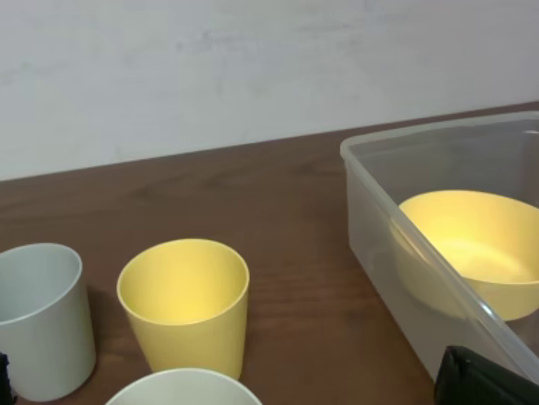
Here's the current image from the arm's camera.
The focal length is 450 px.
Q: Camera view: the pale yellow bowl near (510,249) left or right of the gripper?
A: I'm going with right.
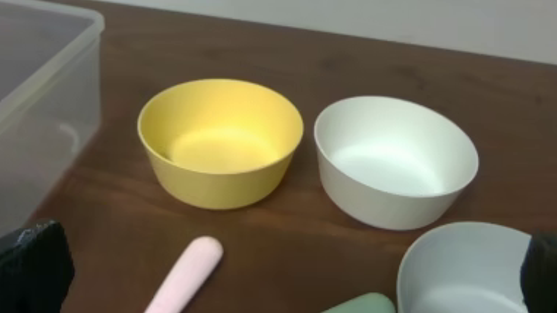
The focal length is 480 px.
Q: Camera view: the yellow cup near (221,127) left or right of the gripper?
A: I'm going with left.
